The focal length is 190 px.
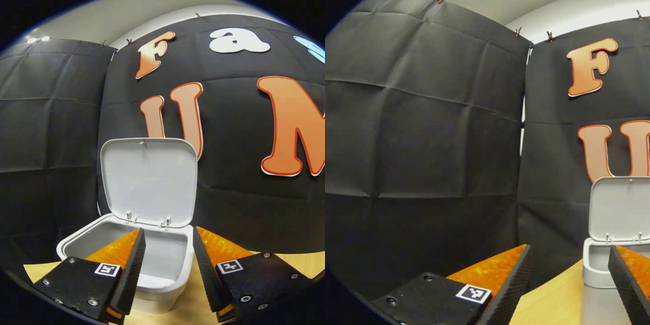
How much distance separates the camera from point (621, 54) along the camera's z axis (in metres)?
0.618

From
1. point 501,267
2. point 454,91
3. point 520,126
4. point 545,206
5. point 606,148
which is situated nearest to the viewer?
point 501,267

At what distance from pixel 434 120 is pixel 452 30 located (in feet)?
1.777

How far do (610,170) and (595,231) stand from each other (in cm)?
37.8

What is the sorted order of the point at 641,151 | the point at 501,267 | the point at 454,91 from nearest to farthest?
the point at 501,267 < the point at 641,151 < the point at 454,91

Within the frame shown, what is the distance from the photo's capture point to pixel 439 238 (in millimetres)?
740

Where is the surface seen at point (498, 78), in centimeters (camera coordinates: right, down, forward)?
(2.6, -51.9, 95.6)

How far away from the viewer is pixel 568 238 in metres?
0.854

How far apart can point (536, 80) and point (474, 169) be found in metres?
0.697

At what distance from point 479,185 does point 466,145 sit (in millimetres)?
207

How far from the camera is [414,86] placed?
68.4 cm

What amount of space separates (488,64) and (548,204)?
2.940ft

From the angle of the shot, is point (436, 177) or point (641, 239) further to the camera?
point (436, 177)

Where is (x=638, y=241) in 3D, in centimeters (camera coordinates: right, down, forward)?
(41.0, 28.5, 38.1)

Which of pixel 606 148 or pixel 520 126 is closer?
pixel 606 148

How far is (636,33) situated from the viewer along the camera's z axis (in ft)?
1.763

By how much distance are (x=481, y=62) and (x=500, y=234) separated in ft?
3.282

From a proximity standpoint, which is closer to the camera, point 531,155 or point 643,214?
point 643,214

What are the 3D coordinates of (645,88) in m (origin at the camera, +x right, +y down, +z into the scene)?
(0.627, -0.371, 0.533)

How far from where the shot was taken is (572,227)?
83.0cm

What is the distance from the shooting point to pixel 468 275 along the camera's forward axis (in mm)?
101

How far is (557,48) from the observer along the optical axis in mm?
969

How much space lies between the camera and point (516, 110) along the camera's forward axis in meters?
1.039
